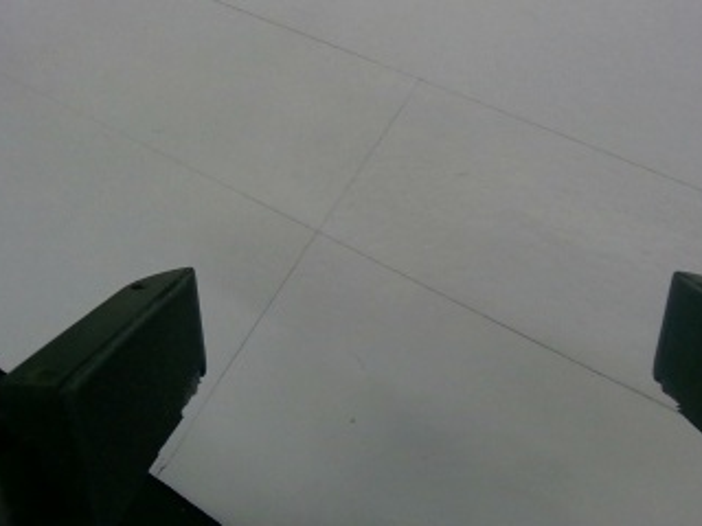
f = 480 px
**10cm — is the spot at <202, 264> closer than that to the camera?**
no

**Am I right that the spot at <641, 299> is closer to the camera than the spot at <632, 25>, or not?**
yes

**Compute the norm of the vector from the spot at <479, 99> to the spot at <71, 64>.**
approx. 21.1cm

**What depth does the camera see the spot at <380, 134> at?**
approx. 22.0cm

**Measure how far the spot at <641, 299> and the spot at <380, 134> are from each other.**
approx. 13.1cm

